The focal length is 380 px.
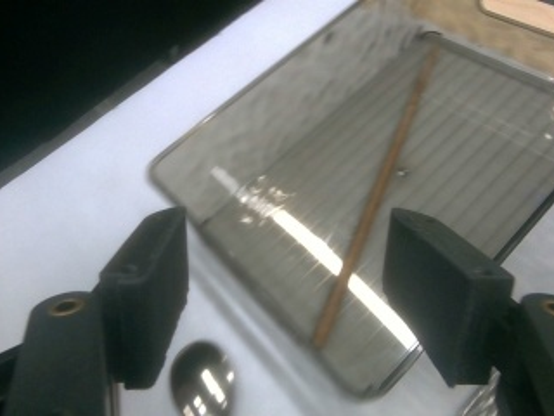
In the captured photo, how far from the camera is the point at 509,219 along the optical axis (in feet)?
0.764

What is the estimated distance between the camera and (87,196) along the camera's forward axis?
0.293 m

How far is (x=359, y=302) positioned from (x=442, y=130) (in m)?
0.137

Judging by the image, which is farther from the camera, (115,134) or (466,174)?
(115,134)

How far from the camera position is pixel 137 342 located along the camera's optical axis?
0.198 feet

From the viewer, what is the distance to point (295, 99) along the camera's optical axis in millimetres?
255

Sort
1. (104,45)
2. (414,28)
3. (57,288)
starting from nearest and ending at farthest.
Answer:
1. (57,288)
2. (414,28)
3. (104,45)

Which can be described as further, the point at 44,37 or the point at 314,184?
the point at 44,37

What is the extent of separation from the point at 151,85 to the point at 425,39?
9.52 inches

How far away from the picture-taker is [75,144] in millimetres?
323

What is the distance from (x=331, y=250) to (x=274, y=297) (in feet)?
0.152

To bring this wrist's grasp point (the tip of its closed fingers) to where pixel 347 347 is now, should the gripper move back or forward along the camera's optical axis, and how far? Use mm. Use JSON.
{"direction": "forward", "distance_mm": 100}

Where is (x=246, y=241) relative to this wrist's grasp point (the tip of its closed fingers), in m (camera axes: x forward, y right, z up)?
(0.140, -0.022, -0.016)

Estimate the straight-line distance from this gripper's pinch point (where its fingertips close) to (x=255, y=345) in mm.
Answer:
132

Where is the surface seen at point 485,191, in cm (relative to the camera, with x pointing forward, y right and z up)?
(24.4, 13.0, 1.0)

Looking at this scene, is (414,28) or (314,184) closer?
(314,184)

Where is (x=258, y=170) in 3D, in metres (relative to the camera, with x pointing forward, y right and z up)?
(0.273, -0.014, 0.027)

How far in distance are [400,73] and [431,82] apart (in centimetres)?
2.5

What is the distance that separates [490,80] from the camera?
0.937 ft

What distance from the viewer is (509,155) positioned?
0.253 m

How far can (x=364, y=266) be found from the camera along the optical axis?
0.231 metres

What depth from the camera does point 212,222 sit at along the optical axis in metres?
0.263

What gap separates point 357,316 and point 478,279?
155 millimetres

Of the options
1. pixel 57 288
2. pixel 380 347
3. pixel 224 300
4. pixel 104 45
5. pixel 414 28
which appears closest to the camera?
pixel 380 347

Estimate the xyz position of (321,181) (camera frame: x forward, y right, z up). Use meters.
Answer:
(0.266, 0.030, 0.019)

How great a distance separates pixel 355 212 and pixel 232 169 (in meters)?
0.086

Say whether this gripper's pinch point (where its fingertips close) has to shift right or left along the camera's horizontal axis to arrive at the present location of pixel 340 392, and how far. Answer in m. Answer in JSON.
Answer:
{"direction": "right", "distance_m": 0.032}
